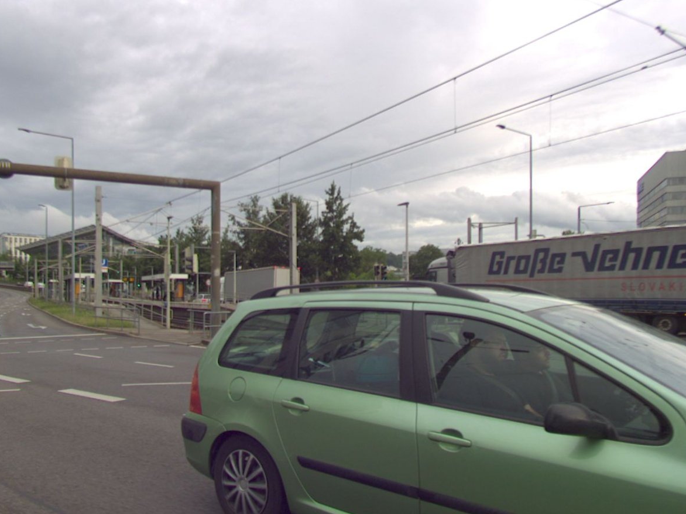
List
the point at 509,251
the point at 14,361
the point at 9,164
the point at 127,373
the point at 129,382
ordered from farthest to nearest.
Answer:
the point at 509,251 > the point at 9,164 > the point at 14,361 > the point at 127,373 > the point at 129,382

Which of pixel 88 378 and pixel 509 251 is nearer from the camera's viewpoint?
pixel 88 378

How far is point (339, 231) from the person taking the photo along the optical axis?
5692 centimetres

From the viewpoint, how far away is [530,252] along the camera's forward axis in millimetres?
27848

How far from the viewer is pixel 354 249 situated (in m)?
57.2

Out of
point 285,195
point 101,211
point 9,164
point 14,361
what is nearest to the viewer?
point 14,361

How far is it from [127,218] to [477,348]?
107 ft

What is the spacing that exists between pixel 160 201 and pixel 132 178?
15.8 meters

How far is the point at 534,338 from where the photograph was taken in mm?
3824

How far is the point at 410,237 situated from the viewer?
24.3 metres

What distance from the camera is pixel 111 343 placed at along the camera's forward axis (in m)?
18.0

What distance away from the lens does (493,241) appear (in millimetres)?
29528

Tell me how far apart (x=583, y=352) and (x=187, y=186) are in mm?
17292

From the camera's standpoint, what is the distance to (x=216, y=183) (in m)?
19.8

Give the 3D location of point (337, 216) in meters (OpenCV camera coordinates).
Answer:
(-0.66, -3.92, 58.12)

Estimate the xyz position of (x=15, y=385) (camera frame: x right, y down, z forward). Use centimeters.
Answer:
(-559, 211, 940)

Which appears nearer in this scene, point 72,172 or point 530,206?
point 72,172

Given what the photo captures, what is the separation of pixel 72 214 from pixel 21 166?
2077 cm

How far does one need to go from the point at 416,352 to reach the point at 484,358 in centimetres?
97

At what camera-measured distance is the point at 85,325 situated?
25.6 metres

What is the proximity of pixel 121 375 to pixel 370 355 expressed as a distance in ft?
28.6

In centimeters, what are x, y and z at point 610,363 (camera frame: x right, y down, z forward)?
(160, 63, 365)

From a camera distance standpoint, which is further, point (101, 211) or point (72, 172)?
point (101, 211)
